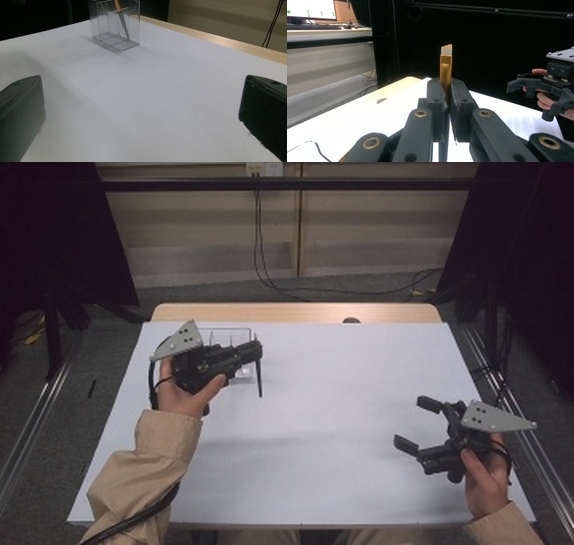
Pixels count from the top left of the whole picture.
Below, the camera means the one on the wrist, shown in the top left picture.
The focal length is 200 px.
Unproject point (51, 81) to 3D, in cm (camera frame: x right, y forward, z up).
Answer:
(-16.3, 33.9, -0.1)

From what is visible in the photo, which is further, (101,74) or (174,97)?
(101,74)

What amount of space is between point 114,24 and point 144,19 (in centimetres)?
27.4

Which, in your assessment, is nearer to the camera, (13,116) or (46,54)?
(13,116)

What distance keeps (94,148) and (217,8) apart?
1.608 m

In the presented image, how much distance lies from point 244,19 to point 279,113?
161.1 centimetres

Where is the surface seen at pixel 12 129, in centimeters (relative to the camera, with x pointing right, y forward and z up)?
(-4.0, 5.8, -1.5)

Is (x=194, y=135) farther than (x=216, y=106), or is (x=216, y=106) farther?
(x=216, y=106)

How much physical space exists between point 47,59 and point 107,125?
0.810ft

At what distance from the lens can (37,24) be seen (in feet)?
2.718

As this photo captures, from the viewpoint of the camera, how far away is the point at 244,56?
41.4 cm

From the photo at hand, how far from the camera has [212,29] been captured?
1671mm

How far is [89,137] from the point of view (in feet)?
0.779

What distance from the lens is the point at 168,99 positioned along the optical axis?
0.300 metres

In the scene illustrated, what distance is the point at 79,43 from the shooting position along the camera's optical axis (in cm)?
47.7

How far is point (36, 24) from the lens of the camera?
0.825 meters

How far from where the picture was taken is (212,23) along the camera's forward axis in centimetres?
165.3
